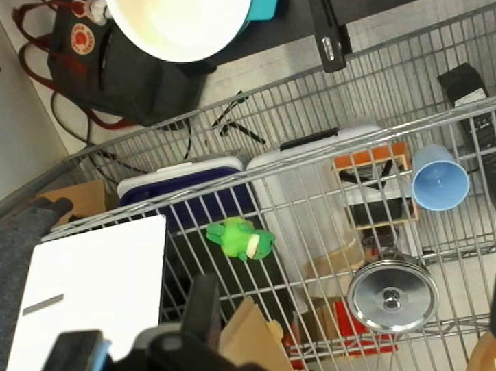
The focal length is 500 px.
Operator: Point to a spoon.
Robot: not in the image
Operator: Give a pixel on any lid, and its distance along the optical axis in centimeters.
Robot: x=374, y=300, 59 cm
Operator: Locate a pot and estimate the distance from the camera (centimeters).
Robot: x=397, y=256, 57 cm
